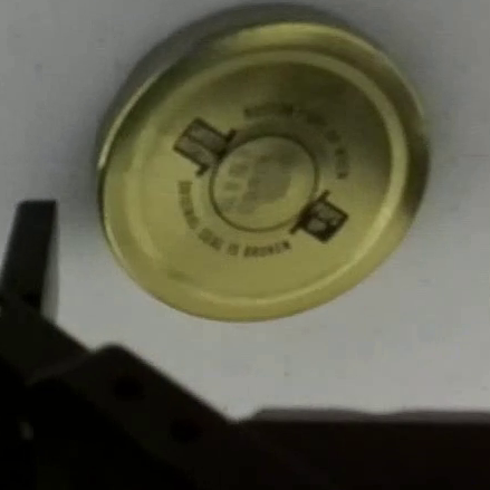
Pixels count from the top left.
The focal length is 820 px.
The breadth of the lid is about 2.6 inches.
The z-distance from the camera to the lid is 6.4 inches.
